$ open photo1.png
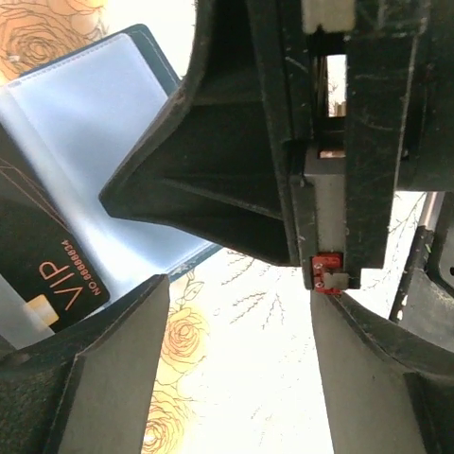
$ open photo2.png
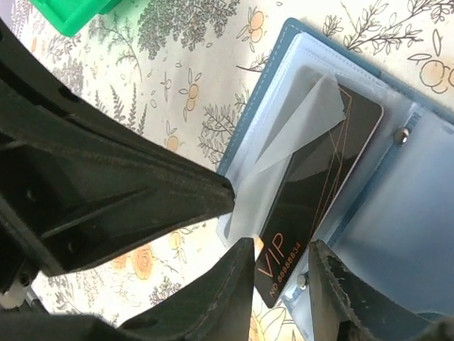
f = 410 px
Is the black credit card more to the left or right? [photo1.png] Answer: left
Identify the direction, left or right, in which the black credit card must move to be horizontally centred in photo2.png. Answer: left
